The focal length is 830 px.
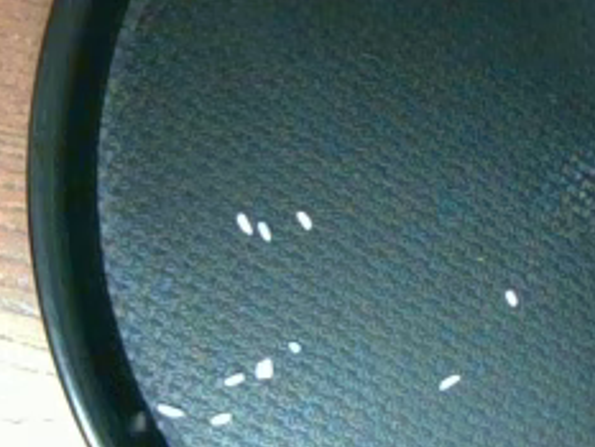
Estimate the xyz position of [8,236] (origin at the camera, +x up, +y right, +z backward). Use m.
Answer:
(-0.003, -0.079, -0.250)

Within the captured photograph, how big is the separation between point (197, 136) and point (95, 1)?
1.83 inches

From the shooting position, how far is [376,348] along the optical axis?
0.27m

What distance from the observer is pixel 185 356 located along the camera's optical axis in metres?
0.26

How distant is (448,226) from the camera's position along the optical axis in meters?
0.27

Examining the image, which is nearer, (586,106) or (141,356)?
(141,356)

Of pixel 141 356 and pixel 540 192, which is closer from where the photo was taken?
pixel 141 356

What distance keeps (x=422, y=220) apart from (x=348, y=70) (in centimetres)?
5.4

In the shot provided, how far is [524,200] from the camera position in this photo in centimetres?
27.3

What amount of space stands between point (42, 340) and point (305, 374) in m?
0.08

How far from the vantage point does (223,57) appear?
25.6 cm

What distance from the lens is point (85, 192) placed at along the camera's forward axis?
9.68 inches

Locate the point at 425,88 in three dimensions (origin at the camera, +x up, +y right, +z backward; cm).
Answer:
(4.4, 4.2, -26.6)

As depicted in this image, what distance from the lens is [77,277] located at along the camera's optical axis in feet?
0.79

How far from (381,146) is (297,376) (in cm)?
7.7

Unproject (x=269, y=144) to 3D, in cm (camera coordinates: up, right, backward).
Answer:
(2.4, -0.8, -25.9)

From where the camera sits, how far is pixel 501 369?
27.3cm

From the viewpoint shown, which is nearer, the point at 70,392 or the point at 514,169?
the point at 70,392

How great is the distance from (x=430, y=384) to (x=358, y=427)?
27 millimetres

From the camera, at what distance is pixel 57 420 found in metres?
0.25

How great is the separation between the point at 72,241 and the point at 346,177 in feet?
0.27
